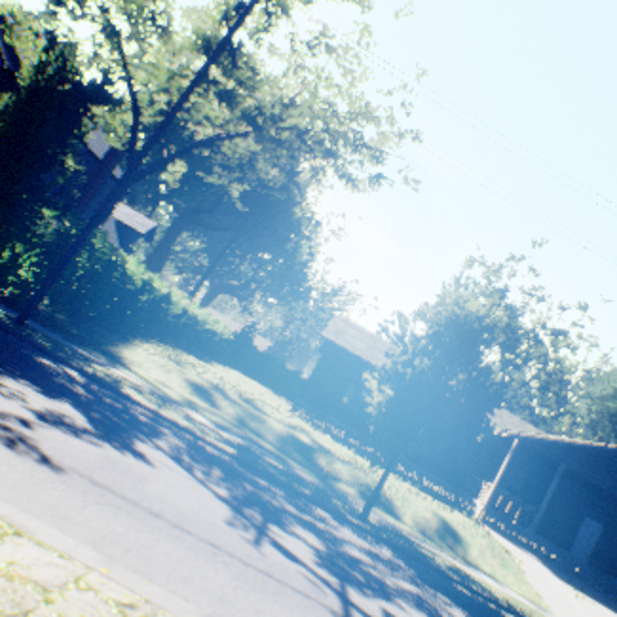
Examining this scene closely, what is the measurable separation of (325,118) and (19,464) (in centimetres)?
1811

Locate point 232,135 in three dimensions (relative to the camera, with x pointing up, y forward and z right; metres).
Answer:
(6.81, 24.71, -2.76)

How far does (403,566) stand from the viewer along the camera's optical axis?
1227cm

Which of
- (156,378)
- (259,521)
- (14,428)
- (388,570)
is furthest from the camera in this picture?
(156,378)

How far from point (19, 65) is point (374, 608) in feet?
96.0

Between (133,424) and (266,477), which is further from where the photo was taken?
(266,477)

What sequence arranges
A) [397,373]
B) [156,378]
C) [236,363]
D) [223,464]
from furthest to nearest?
[236,363] → [156,378] → [397,373] → [223,464]

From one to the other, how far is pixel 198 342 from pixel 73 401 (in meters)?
31.0

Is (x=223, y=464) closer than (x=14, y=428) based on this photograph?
No

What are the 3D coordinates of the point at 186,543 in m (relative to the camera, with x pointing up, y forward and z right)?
(-2.54, 6.94, -1.23)

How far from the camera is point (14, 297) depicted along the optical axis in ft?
63.1

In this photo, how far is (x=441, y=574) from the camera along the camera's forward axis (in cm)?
1373

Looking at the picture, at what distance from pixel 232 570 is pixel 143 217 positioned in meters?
48.1

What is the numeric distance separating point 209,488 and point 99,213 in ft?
28.5

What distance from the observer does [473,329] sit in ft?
48.2

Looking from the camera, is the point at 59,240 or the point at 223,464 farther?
the point at 59,240

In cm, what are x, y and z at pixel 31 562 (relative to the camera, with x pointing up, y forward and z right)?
(-180, 475, -189)

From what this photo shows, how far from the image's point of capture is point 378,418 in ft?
50.3

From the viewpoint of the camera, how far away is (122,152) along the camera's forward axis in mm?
40004

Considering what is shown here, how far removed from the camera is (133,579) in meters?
5.38

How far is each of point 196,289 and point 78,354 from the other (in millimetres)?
54541

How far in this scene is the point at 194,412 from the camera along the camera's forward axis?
17.5 m

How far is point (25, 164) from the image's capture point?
15405mm
